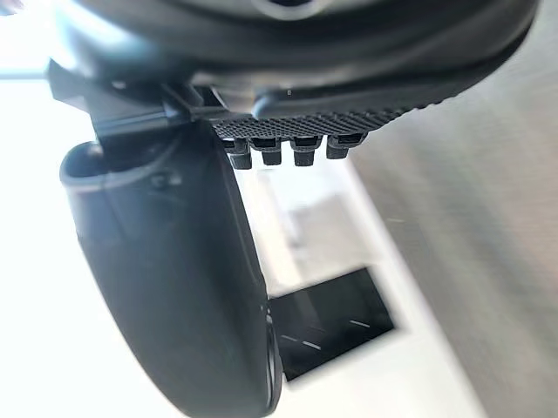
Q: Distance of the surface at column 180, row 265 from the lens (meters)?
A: 0.05
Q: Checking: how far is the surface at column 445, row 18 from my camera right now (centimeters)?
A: 4
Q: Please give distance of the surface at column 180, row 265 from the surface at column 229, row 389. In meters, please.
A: 0.04
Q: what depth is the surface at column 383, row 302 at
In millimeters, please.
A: 453
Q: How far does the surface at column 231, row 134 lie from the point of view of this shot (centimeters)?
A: 9
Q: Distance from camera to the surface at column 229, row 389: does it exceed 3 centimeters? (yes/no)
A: yes
